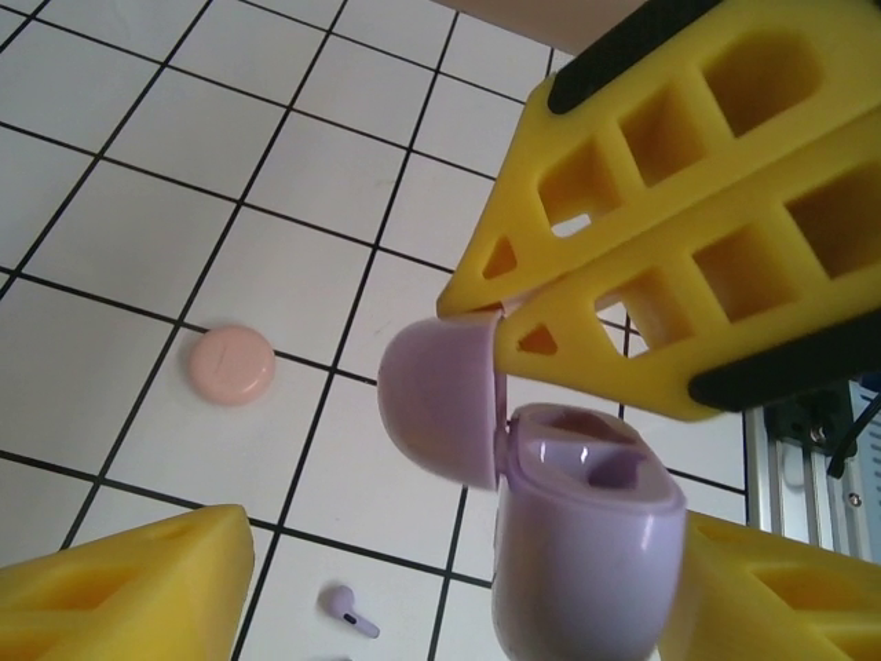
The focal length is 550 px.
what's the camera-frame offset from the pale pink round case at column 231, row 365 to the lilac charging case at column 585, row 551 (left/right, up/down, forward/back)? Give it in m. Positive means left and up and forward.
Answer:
(-0.135, -0.004, -0.259)
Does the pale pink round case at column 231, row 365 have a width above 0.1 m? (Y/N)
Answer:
N.
